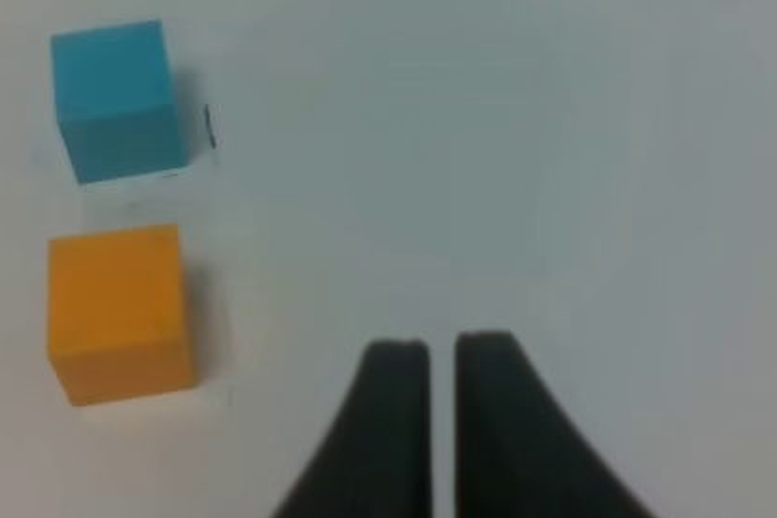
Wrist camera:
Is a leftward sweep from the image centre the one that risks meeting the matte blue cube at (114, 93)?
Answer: yes
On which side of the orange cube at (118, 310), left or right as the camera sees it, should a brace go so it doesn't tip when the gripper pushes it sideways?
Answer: left
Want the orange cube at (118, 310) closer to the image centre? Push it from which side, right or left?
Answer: left
